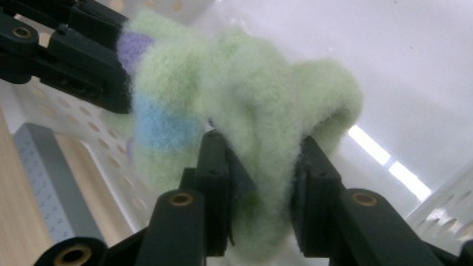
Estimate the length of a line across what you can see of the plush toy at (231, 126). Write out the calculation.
Physical span ≈ 6.4 cm
Opposite edges: (119, 60), (293, 162)
Span in pixels = √((293 - 119)² + (162 - 60)²) = 202 px
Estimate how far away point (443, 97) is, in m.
0.149
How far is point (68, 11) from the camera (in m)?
0.121
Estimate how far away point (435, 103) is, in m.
0.149
